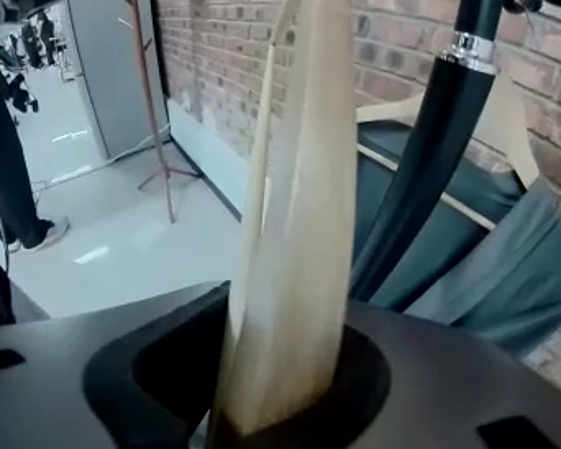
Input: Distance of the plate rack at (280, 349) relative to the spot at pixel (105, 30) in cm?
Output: Not in the image
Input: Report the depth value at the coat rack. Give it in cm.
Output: 12.1
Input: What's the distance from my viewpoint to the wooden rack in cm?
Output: 66.9
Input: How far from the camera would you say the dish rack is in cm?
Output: No dish rack in this image
